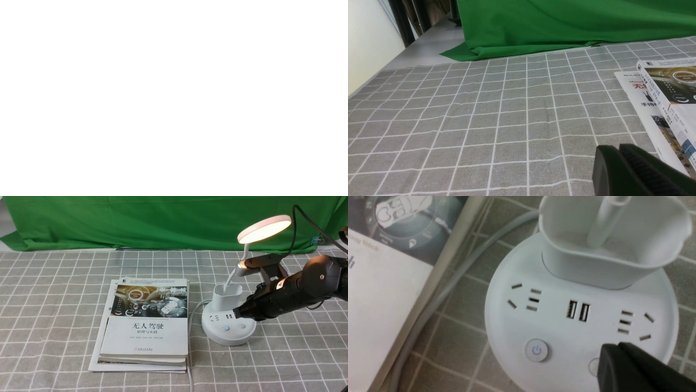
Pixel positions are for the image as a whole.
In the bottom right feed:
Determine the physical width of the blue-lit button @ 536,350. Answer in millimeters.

16 millimeters

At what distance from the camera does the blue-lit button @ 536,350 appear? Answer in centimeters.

16.9 centimeters

